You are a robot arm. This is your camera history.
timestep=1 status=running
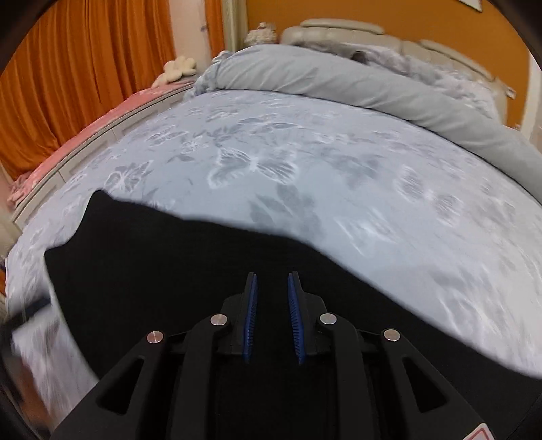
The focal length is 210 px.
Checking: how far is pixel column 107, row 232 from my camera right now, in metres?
0.227
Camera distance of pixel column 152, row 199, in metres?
0.293
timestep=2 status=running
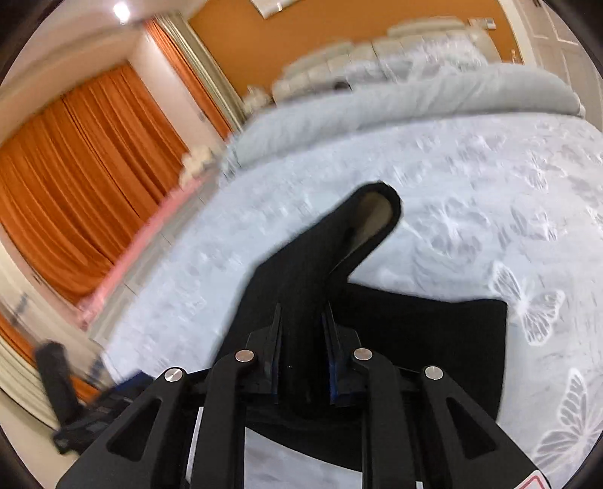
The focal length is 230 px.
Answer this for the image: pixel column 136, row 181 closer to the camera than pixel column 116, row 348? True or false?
false
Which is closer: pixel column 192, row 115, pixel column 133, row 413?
pixel column 133, row 413
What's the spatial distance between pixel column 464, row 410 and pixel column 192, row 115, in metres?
2.502
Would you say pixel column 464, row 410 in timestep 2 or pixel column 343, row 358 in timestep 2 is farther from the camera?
pixel column 343, row 358 in timestep 2
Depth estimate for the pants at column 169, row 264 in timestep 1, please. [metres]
0.194
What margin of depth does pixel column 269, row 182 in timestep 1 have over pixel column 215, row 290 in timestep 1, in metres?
0.120
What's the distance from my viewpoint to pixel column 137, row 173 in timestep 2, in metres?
1.758
